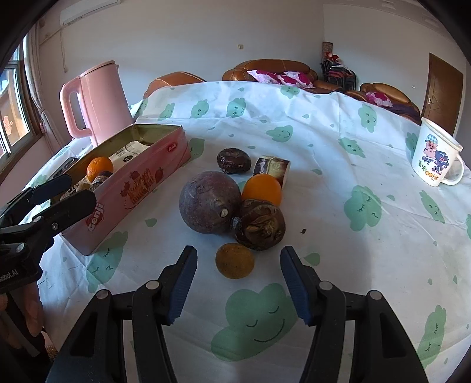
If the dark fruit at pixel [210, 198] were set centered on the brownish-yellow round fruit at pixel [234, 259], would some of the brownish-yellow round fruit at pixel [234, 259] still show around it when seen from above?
no

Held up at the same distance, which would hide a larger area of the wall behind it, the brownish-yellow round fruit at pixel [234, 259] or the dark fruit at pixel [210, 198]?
the dark fruit

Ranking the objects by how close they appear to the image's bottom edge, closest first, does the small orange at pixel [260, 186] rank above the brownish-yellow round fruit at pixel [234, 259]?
no

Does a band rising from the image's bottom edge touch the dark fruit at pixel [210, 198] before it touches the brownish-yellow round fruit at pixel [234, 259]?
no

